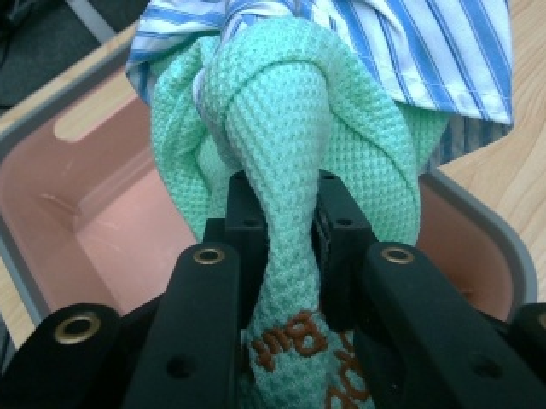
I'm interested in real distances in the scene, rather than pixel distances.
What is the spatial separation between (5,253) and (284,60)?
0.20m

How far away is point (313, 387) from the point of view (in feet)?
0.25

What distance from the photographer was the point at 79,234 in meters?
0.28

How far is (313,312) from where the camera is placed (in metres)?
0.08

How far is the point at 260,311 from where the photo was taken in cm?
7.9

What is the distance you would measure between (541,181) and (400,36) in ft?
0.69

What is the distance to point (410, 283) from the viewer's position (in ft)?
0.22

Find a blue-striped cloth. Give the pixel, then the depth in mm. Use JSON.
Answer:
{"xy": [422, 51], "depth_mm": 117}

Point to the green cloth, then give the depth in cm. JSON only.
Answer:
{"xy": [296, 161], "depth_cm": 8.4}

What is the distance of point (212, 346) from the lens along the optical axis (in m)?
0.05

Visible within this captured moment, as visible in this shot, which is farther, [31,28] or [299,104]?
[31,28]

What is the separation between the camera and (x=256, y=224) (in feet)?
0.27

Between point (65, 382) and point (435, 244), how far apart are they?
0.20 meters

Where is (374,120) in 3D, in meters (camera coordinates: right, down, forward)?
(0.028, -0.023, 0.103)

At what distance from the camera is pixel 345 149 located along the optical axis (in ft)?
0.34

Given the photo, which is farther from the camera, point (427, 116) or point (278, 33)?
point (427, 116)

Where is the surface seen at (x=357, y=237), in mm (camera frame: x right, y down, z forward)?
(18, 7, 80)

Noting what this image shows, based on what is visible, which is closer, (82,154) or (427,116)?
(427,116)

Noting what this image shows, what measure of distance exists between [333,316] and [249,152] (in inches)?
1.64
